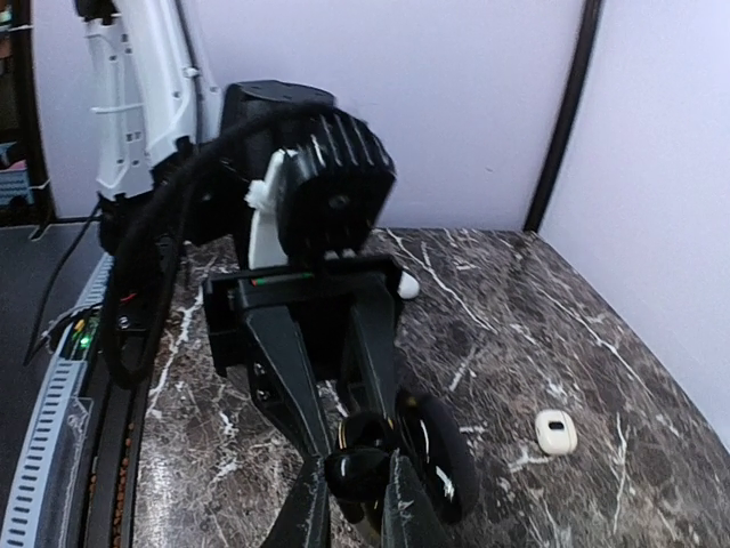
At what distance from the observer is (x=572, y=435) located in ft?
1.11

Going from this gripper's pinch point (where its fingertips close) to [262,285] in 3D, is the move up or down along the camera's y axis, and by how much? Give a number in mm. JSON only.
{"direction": "up", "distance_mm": 47}

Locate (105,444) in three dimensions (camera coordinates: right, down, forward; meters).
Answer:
(-0.231, 0.157, 0.289)

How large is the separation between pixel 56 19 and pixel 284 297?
645mm

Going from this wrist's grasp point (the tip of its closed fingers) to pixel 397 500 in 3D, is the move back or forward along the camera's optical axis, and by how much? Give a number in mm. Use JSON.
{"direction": "back", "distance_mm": 23}

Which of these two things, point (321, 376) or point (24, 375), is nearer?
point (321, 376)

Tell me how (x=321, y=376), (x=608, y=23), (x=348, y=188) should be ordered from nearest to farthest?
1. (x=348, y=188)
2. (x=321, y=376)
3. (x=608, y=23)

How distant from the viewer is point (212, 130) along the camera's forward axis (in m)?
0.27

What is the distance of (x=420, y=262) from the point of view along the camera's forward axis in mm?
621

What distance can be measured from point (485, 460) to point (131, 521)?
12.78 inches

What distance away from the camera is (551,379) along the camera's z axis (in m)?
0.43

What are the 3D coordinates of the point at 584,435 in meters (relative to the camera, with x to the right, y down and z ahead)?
(0.261, 0.181, 0.365)

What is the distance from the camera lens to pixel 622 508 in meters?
0.28

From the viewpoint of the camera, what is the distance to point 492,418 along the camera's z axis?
38.0cm

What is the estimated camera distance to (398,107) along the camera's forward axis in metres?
0.64

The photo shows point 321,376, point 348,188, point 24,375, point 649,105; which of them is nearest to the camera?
point 348,188

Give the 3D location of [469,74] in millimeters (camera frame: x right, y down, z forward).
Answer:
(208, -362, 624)

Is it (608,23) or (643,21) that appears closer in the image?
(643,21)

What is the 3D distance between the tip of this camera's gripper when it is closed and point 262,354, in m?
0.07

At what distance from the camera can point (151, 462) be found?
28.8 cm

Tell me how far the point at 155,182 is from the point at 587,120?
0.77 m

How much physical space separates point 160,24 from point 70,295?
383 mm

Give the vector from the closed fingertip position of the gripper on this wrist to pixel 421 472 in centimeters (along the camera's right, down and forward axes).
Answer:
(2.2, 1.4, 2.5)

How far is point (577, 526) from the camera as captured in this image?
0.27m

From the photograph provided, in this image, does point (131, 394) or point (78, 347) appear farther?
point (78, 347)

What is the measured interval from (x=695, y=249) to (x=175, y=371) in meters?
0.73

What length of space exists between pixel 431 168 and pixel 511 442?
52.1 cm
